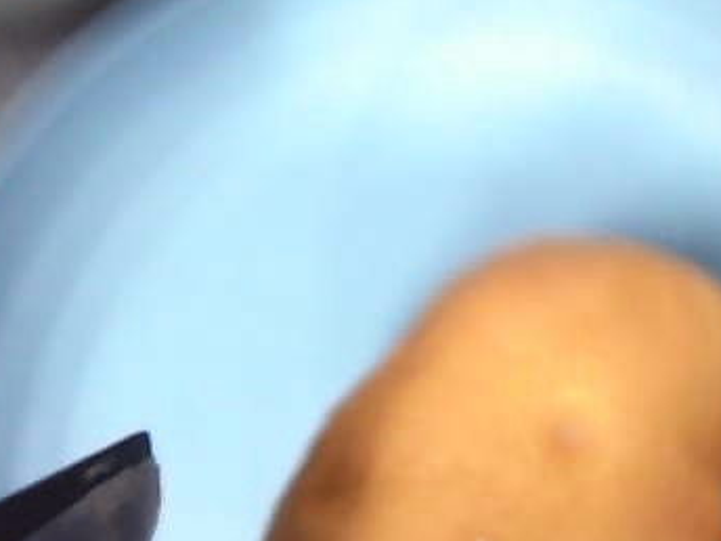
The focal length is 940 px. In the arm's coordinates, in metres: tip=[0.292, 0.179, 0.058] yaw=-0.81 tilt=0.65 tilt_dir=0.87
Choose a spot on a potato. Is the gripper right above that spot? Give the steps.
Potato: pixel (506, 518)
Spot straight below the gripper: (491, 458)
Gap right in the image ~ 0.003 m
Gap up in the image ~ -0.008 m
Image right, in the arm's axes = (cos(yaw), sin(yaw)) = (cos(-0.81), sin(-0.81)) = (0.689, -0.724)
Image up, in the arm's axes = (-sin(yaw), cos(yaw)) = (0.724, 0.689)
Move = gap right * image right + gap up * image up = 0.003 * (0.689, -0.724) + (-0.008) * (0.724, 0.689) = (-0.004, -0.008) m
Target = tip + move = (0.292, 0.179) + (-0.004, -0.008) = (0.288, 0.171) m
Distance to move = sqrt((-0.004)**2 + (-0.008)**2) = 0.009 m
Lined up (within 0.02 m)? 0.009 < 0.02, so yes
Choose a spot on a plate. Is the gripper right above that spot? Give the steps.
Plate: pixel (384, 89)
Spot straight below the gripper: (491, 458)
Gap right in the image ~ -0.024 m
Gap up in the image ~ 0.075 m
Image right, in the arm's axes = (cos(yaw), sin(yaw)) = (cos(-0.81), sin(-0.81)) = (0.689, -0.724)
Image up, in the arm's axes = (-sin(yaw), cos(yaw)) = (0.724, 0.689)
Move = gap right * image right + gap up * image up = -0.024 * (0.689, -0.724) + 0.075 * (0.724, 0.689) = (0.038, 0.069) m
Target = tip + move = (0.292, 0.179) + (0.038, 0.069) = (0.330, 0.248) m
Distance to move = sqrt(0.038**2 + 0.069**2) = 0.079 m
Lined up (within 0.02 m)? 0.079 >= 0.02, so no
